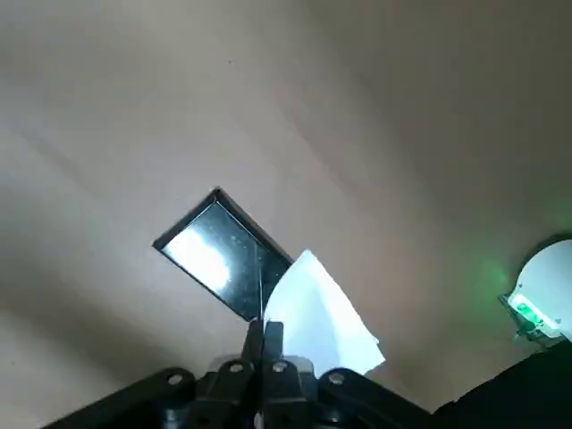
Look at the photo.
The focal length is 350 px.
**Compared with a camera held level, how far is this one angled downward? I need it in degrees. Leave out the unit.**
64

